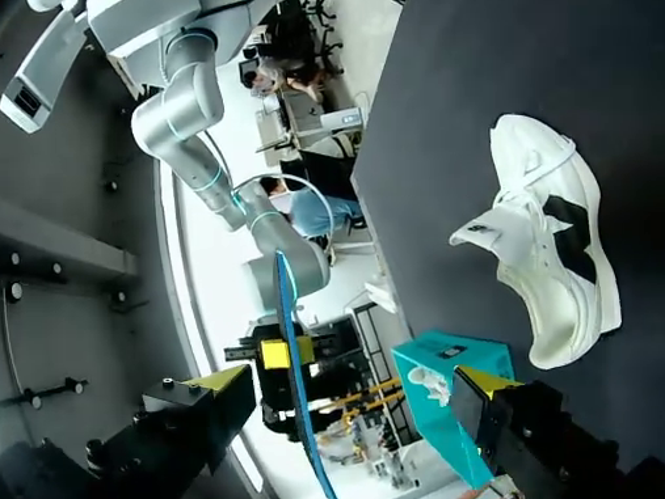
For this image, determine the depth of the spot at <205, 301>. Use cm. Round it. Somewhere near 316 centimeters.
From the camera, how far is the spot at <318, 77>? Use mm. About 3194 millimeters from the camera.
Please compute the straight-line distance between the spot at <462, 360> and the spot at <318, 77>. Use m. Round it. Around 3.75 meters, point to point.
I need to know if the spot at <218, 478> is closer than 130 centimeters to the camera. No
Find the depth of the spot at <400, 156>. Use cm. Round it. The depth is 64 centimeters.
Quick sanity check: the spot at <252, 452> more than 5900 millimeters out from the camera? No
